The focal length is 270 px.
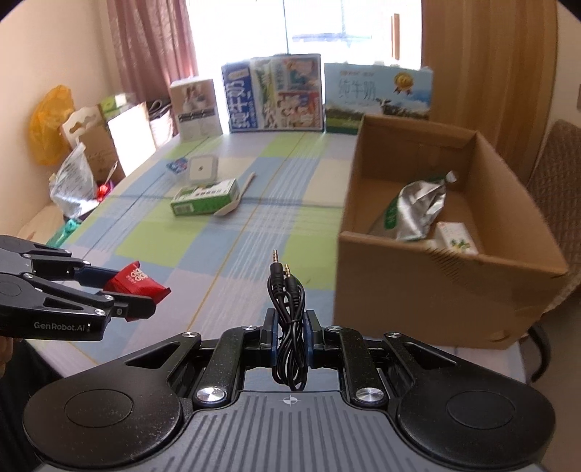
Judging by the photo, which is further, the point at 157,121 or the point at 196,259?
the point at 157,121

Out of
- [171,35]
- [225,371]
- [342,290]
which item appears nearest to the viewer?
[225,371]

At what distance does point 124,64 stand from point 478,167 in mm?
2189

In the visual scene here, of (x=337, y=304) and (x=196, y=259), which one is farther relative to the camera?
(x=196, y=259)

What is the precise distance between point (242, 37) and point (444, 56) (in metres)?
1.354

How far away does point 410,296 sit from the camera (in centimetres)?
21.7

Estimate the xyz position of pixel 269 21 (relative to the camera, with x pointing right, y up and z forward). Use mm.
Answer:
(-110, 1430, 1273)

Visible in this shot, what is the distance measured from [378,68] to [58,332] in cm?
72.8

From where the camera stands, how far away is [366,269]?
8.28 inches

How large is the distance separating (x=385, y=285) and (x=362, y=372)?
163 mm

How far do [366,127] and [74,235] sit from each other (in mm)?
636

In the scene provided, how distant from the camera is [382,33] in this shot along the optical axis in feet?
3.969

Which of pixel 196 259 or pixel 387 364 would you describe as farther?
pixel 196 259

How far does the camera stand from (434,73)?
0.575 m

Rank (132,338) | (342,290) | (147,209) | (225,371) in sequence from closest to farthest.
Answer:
(225,371) < (342,290) < (132,338) < (147,209)

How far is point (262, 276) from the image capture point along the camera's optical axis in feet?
1.160

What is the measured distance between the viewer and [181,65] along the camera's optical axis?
136.1cm

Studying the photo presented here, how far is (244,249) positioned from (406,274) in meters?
0.246

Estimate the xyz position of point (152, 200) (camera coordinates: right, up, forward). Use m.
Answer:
(-0.281, 0.102, 0.522)

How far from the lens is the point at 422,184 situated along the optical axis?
0.395 meters

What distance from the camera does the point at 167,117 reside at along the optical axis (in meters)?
1.442

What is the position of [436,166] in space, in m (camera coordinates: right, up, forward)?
(0.279, 0.155, 0.441)

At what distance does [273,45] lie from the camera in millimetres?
1392
